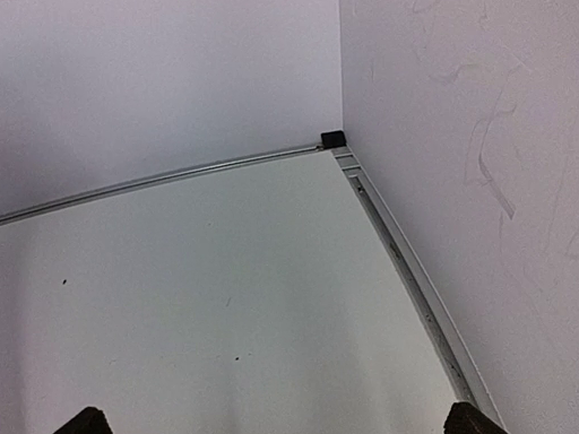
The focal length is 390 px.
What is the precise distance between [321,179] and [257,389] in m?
0.250

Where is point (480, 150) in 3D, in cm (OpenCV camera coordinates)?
(11.7, -4.1, 21.8)

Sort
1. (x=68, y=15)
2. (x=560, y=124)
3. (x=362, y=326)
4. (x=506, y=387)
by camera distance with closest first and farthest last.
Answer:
1. (x=560, y=124)
2. (x=506, y=387)
3. (x=362, y=326)
4. (x=68, y=15)

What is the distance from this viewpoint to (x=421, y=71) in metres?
0.269

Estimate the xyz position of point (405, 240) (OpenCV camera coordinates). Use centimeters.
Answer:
(11.0, 2.1, 35.7)

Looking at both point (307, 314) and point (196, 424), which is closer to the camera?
point (196, 424)

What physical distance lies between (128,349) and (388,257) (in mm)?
230

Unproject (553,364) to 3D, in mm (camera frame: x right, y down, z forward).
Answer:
(139, 75, 162)

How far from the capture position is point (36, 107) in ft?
1.335

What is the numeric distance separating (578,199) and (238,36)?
0.383 metres

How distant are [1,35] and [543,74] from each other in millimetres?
520

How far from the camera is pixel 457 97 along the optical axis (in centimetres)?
22.9

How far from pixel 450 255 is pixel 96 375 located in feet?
0.938

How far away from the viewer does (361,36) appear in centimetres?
36.5

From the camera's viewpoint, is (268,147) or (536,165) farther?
(268,147)

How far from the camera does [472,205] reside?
9.43 inches

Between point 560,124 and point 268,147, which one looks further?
point 268,147

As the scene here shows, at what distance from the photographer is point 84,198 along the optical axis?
46.5 centimetres

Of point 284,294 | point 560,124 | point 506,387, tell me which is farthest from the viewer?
point 284,294

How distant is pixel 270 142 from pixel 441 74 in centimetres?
29.2

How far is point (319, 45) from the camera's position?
1.425 feet

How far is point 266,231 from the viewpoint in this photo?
369 mm

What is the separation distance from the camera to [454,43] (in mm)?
215
